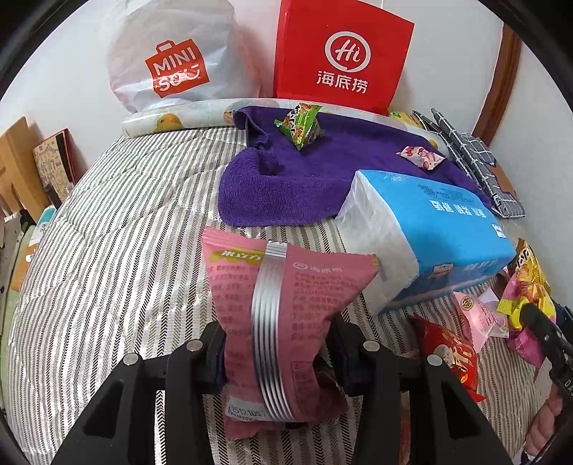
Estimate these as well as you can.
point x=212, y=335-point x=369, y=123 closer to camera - point x=212, y=335
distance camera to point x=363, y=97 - 0.323 m
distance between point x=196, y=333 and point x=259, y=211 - 0.095 m
